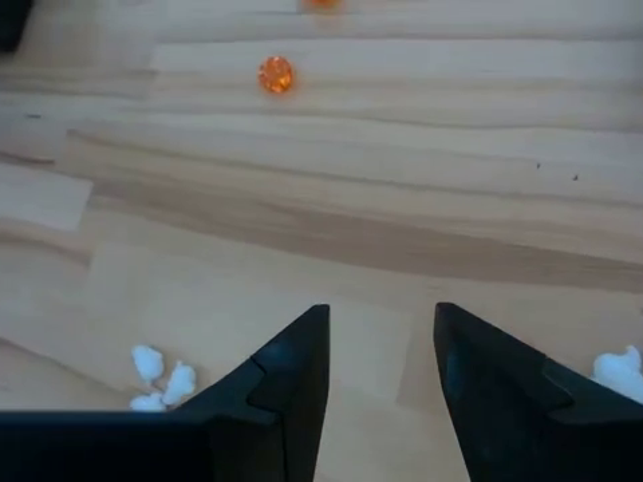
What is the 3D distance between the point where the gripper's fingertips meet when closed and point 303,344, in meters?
0.035

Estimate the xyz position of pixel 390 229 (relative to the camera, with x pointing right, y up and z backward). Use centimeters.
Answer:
(3.9, 0.6, -24.1)

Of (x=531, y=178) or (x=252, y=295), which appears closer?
(x=531, y=178)

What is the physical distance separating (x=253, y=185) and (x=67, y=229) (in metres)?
0.167

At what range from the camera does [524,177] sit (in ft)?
0.717

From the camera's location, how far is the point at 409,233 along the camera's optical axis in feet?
0.774

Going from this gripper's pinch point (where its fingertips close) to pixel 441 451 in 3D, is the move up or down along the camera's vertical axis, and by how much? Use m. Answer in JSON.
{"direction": "down", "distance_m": 0.082}

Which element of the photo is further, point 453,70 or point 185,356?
point 185,356

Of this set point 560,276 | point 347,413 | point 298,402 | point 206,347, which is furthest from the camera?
point 206,347

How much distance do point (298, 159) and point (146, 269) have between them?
0.130 m

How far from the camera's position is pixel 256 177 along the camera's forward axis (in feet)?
0.939

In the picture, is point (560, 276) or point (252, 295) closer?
point (560, 276)

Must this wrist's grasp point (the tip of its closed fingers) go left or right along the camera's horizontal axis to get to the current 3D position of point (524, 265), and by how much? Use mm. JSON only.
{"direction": "right", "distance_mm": 83}

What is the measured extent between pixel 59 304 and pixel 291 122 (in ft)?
0.718

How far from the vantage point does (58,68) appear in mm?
401

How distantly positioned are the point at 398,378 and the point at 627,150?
159 millimetres

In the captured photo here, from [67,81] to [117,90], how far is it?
6.6cm

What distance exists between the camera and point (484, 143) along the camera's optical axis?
231 millimetres

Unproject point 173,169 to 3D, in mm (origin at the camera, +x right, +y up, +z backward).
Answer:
(-105, 51, -317)

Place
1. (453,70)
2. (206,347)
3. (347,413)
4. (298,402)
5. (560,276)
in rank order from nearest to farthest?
(298,402) → (560,276) → (347,413) → (453,70) → (206,347)

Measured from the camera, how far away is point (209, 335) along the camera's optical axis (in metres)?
0.272

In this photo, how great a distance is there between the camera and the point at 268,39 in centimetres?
31.0

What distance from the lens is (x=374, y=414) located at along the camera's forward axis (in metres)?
0.221

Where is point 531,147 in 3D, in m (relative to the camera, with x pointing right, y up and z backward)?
(0.109, 0.049, -0.220)

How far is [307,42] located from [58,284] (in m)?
0.256

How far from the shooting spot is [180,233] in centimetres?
30.1

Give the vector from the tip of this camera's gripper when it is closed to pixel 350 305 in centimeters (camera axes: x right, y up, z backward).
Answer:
(0.0, -1.7, -13.2)
